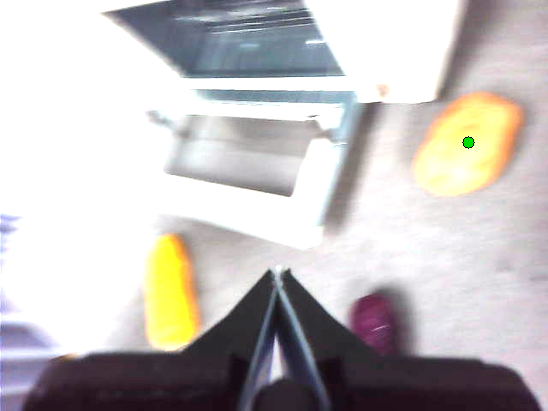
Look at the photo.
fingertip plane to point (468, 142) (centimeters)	19.0
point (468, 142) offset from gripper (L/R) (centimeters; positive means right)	15.0
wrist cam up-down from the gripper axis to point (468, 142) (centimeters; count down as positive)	-0.7
